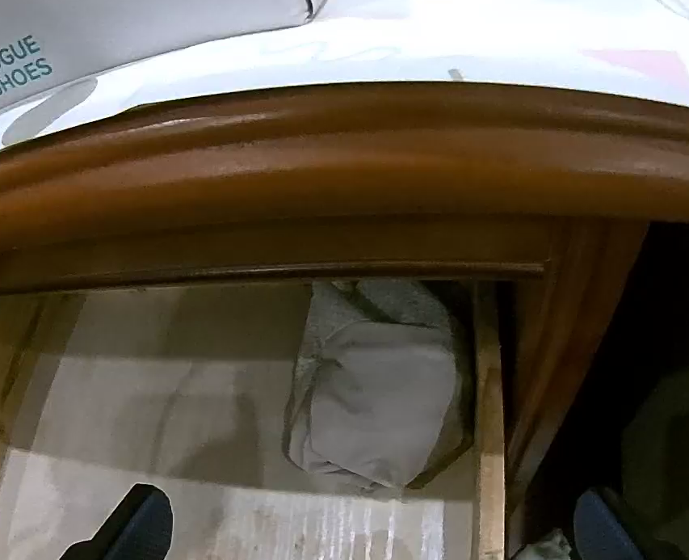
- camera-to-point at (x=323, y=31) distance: 0.108 meters
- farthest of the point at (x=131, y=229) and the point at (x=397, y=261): the point at (x=397, y=261)
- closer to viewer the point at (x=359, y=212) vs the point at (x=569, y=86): the point at (x=569, y=86)
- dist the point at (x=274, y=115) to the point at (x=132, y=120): 0.034 meters
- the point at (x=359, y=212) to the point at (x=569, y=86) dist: 0.049 meters
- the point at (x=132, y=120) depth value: 0.101 meters
